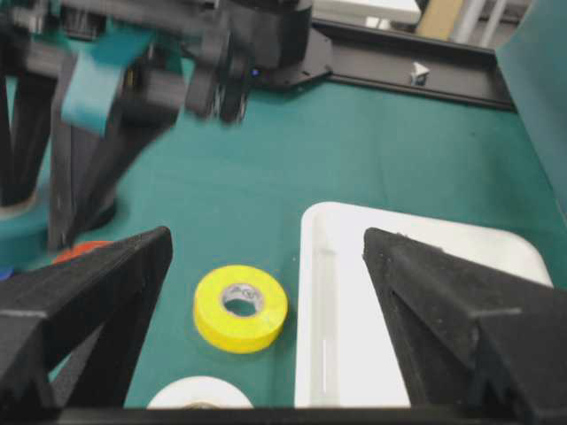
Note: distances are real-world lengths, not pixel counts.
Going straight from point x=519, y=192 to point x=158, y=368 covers 45.6 centimeters.
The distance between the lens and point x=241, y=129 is 64.3 centimeters.
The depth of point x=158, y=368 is 41.1 centimeters.
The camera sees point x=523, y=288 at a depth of 9.8 centimeters.
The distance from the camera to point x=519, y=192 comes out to 65.5 centimeters.
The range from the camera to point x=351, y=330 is 46.6 centimeters.
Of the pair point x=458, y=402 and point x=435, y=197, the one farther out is point x=435, y=197.
